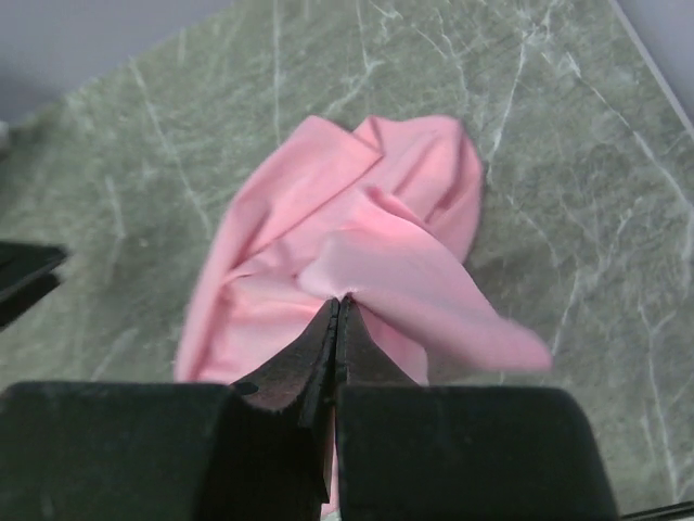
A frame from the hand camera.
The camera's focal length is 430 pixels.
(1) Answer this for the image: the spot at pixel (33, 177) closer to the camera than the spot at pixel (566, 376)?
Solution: no
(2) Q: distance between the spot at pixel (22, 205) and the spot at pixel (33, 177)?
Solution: 4.5 cm
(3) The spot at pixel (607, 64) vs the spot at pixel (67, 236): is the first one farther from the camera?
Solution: no
